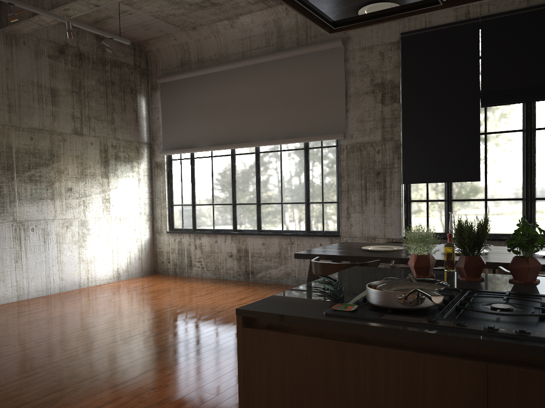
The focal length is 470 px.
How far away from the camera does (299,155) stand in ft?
29.8

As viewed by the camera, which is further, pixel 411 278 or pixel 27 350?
pixel 27 350

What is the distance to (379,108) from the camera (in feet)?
26.6

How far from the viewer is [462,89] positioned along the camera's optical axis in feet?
24.4

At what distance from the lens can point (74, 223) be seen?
9.21 metres

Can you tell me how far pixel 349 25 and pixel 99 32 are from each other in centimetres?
609

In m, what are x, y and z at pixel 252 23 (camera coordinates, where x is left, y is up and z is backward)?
(0.39, 3.84, -9.24)

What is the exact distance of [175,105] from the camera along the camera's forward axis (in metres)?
10.5

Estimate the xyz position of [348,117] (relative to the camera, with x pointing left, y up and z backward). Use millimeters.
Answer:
(-1363, 1815, -8418)

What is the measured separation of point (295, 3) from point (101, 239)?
8.62 metres

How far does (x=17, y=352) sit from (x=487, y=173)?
6.95 m

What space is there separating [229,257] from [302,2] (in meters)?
8.18

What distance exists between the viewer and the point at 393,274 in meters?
2.54

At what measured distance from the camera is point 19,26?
310 inches

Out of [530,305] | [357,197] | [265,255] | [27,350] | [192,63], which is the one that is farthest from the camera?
[192,63]

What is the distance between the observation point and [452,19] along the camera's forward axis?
24.4ft

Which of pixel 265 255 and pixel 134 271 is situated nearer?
pixel 265 255

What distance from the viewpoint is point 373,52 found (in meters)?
8.13

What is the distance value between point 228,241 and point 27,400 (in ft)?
20.0

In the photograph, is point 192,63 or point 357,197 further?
point 192,63

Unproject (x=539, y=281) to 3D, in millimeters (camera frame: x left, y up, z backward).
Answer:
(-1263, -296, -2228)

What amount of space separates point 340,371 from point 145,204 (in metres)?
9.75

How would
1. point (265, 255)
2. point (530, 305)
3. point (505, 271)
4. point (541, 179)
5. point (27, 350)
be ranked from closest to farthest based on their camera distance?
point (530, 305) < point (505, 271) < point (27, 350) < point (541, 179) < point (265, 255)
